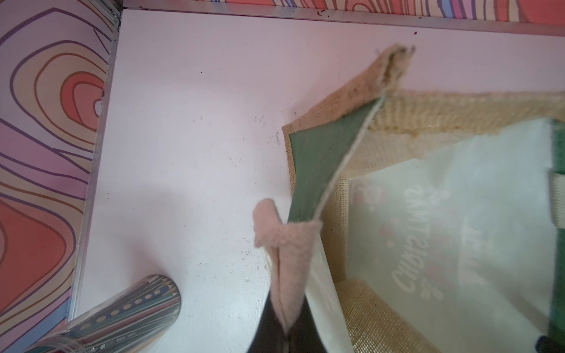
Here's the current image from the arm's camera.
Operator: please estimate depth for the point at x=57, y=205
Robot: 338mm
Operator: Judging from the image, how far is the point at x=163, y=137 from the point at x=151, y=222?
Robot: 136mm
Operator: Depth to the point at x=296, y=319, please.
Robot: 66mm
